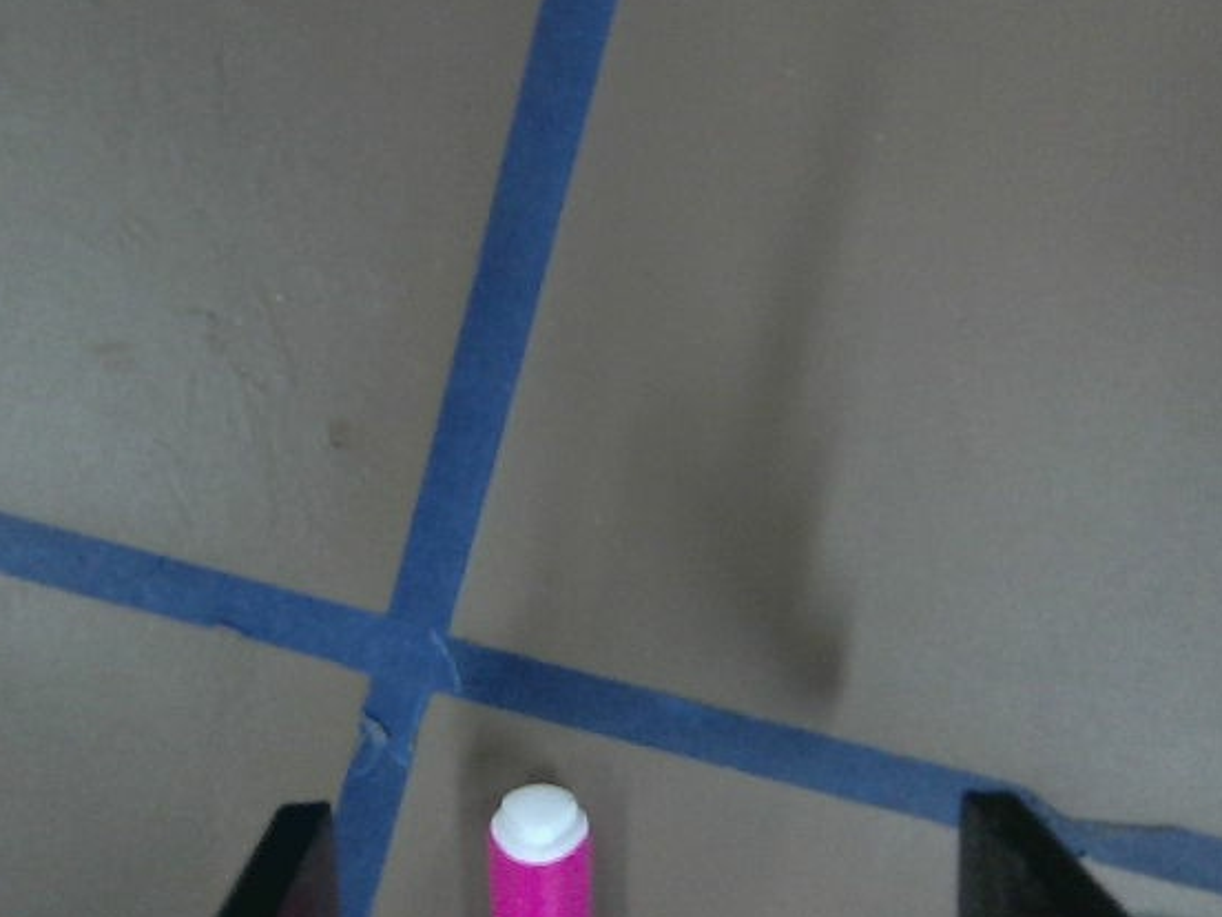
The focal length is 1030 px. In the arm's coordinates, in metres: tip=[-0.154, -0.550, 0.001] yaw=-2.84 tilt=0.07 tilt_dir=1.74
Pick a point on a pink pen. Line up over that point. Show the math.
Pink pen: pixel (543, 858)
Spot straight below the gripper: (637, 792)
Offset right in the picture ≈ -0.015 m
Offset up in the picture ≈ -0.006 m
Picture right, in the arm's axes = (cos(yaw), sin(yaw)) = (cos(-2.84), sin(-2.84)) = (-0.955, -0.297)
Picture up, in the arm's axes = (-sin(yaw), cos(yaw)) = (0.297, -0.955)
Move = offset right × picture right + offset up × picture up = -0.015 × (-0.955, -0.297) + (-0.006) × (0.297, -0.955) = (0.013, 0.010) m
Target = tip + move = (-0.154, -0.550) + (0.013, 0.010) = (-0.141, -0.540) m
Distance to move = √(0.013² + 0.010²) = 0.016 m
Lined up already (within 0.02 m)? 0.016 < 0.02, so yes
